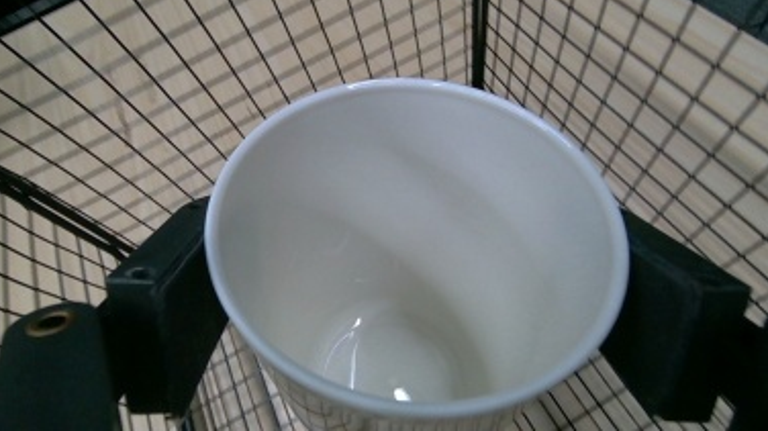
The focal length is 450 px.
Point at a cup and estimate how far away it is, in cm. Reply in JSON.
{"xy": [417, 252], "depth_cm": 11.9}
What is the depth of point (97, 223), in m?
0.194
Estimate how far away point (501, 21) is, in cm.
27.4
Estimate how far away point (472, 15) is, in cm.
20.1
